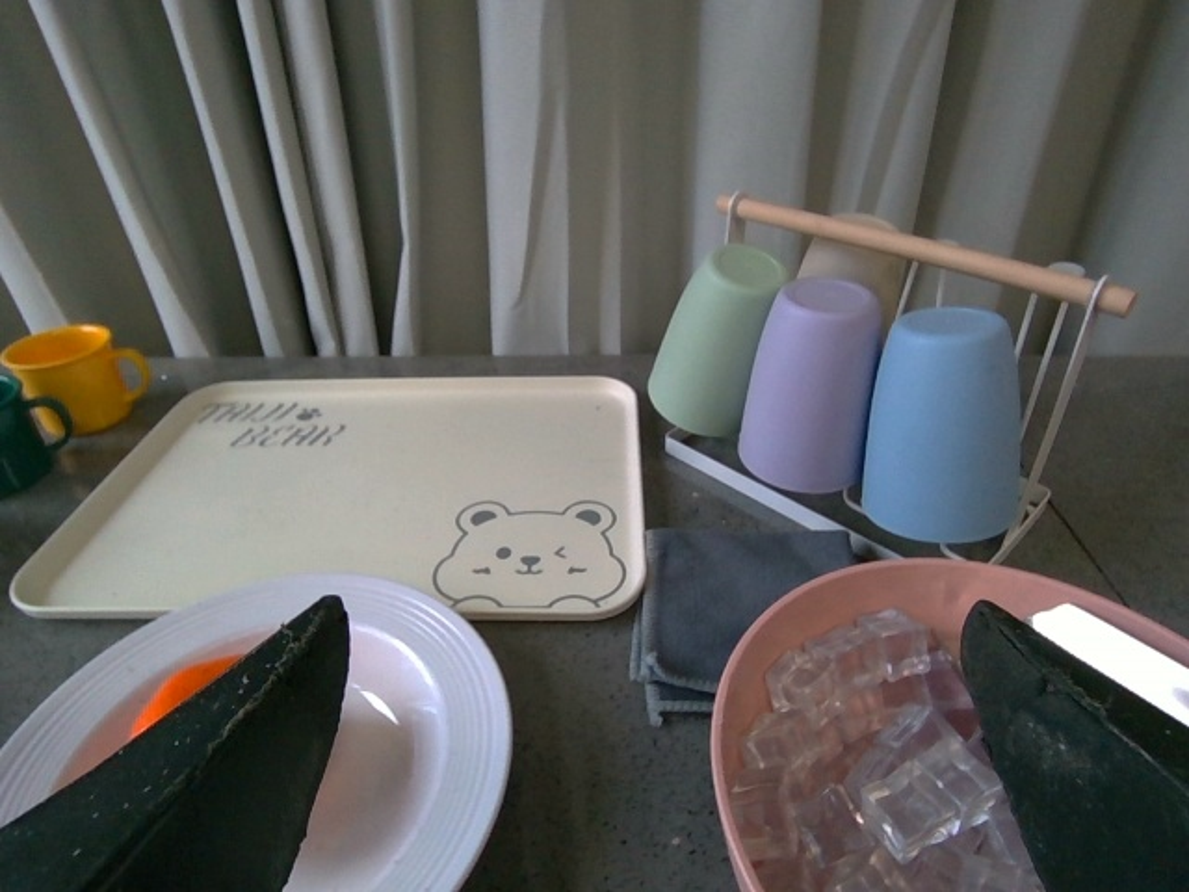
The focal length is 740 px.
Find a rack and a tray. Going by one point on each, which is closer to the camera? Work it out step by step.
Rack: pixel (1046, 283), depth ~ 37.1 cm
Tray: pixel (485, 493), depth ~ 51.7 cm
Comparison: 37.1 < 51.7
Answer: rack
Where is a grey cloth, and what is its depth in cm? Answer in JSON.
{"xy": [712, 584], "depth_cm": 42.0}
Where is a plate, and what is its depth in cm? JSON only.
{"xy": [411, 794], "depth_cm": 32.1}
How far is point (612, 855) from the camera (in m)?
0.304
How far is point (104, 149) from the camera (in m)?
0.590
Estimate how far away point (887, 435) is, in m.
0.378
